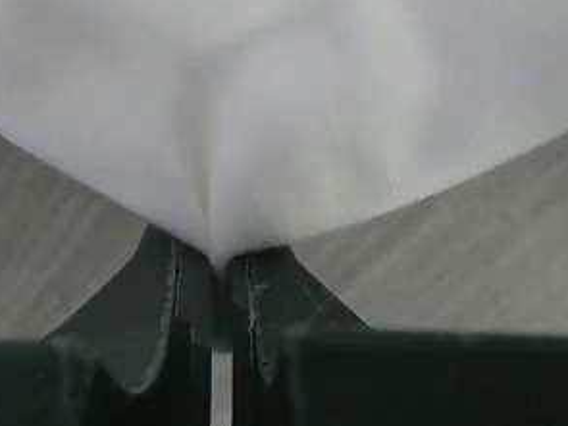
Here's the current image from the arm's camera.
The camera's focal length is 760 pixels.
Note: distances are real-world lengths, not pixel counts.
[request] Measure the spot at [237, 97] to the spot at [395, 238], straight line. Roughly is fine. Reply in plain English.
[reply] Straight-line distance, the spot at [237, 97] to the spot at [395, 238]: 0.05 m.
[request] Measure the straight-line distance from the spot at [168, 182] to the spot at [295, 303]. Roughly is fine. Use a full sentence.
[reply] As the crow flies, the spot at [168, 182] to the spot at [295, 303] is 0.06 m.
[request] Could you estimate how far the spot at [237, 97] is from the camera? Roughly is fine. Use a full sentence.
[reply] Looking through the camera, the spot at [237, 97] is about 0.14 m away.
[request] Find the distance between the spot at [488, 320] and the spot at [52, 213]. Roughly is fine. Use a full sentence.
[reply] The spot at [488, 320] and the spot at [52, 213] are 0.10 m apart.
[request] Check if the spot at [488, 320] is closer to camera than the spot at [295, 303].
[reply] Nope.
[request] So how far away from us is the spot at [52, 213] in this picture? Roughly is fine. Use a full sentence.
[reply] Relative to the camera, the spot at [52, 213] sits at a depth of 0.15 m.
[request] Report the depth value at the spot at [168, 182]. Roughly is fine. Use a full sentence.
[reply] From the lens, the spot at [168, 182] is about 0.14 m away.
